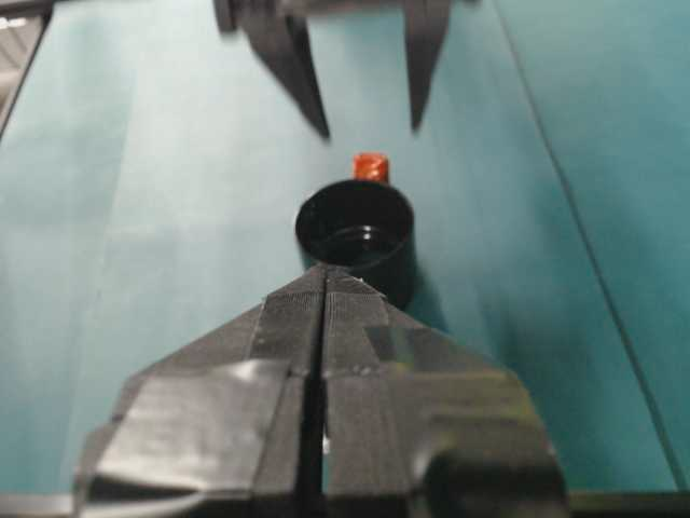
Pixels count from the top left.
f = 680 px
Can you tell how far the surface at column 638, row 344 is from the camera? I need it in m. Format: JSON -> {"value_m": 0.400}
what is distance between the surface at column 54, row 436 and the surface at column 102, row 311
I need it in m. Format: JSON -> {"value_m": 0.093}
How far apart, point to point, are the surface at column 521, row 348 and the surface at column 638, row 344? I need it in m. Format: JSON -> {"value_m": 0.069}
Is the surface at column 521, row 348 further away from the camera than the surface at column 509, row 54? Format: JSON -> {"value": false}
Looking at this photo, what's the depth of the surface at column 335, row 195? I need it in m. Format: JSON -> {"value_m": 0.424}
